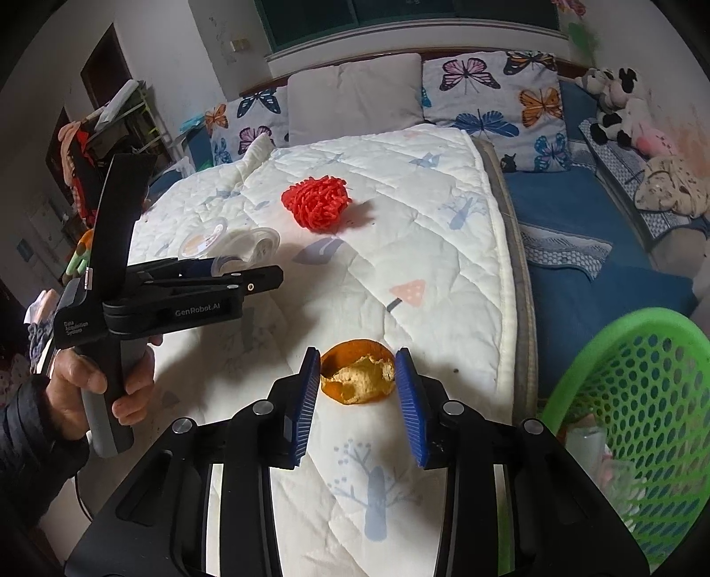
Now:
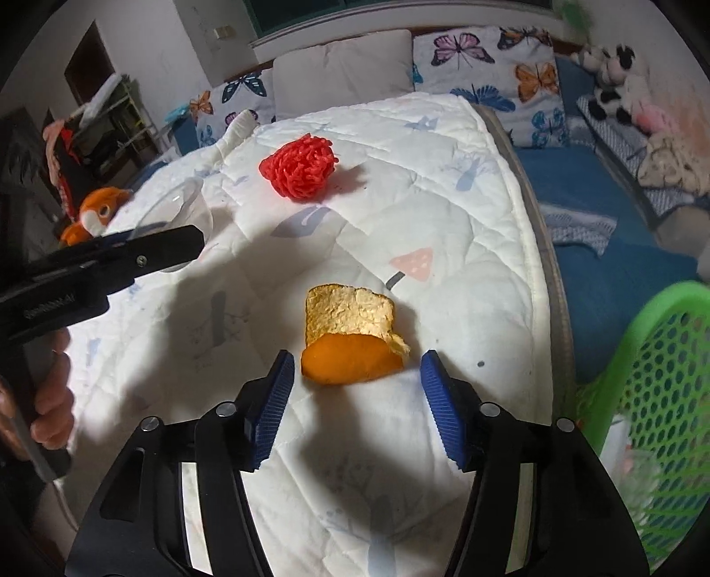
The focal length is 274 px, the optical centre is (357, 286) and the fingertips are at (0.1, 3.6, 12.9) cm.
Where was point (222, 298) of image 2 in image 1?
[251, 313]
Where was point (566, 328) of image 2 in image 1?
[532, 347]
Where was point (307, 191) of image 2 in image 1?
[324, 225]
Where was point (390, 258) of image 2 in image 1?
[391, 286]
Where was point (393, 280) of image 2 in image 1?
[393, 304]
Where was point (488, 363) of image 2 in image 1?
[461, 371]
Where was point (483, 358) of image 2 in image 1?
[458, 367]
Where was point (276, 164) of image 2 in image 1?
[299, 200]
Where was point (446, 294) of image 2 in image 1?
[433, 318]
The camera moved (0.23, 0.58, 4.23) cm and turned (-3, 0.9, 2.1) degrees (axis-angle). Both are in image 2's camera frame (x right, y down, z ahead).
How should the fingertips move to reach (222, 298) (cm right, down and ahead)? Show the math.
Match in image 1: (251, 313)
Lens distortion: too large to triangulate
Estimated depth ≈ 17.8 cm
Right of the camera ≈ -9.5 cm
Down from the camera ≈ 0.9 cm
From the fingertips = (right, down, depth) - fingertips = (-9.5, 0.9, 17.8) - (0.1, 3.6, 12.9) = (-9.6, -2.7, 4.9) cm
Between the fingers? no
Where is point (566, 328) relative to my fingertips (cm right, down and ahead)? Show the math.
Match in image 1: (532, 347)
Lens distortion: too large to triangulate
Estimated depth ≈ 11.8 cm
Right of the camera ≈ 11.6 cm
Down from the camera ≈ 2.3 cm
From the fingertips = (right, down, depth) - fingertips = (11.6, 2.3, 11.8) - (0.1, 3.6, 12.9) = (11.5, -1.3, -1.1) cm
Between the fingers? no
